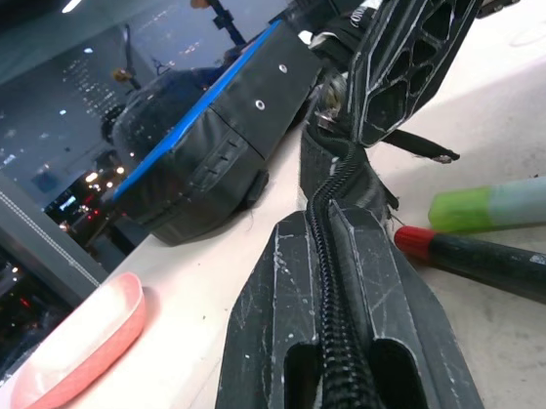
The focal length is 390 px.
<question>Which of the surface at [439, 54] and the surface at [362, 238] is at the greater distance from the camera?</question>
<answer>The surface at [439, 54]</answer>
<question>closer one? the surface at [518, 140] / the surface at [30, 364]</question>
<answer>The surface at [518, 140]</answer>
<question>What's the distance from my viewpoint to the surface at [268, 333]?</question>
<answer>2.4 in</answer>
<question>Need depth of the surface at [213, 212] from the camera.</question>
<answer>17.3 in</answer>
<question>From the viewpoint of this shot, is the surface at [212, 149] under 7.1 in away? Return a boolean.</question>
<answer>False</answer>
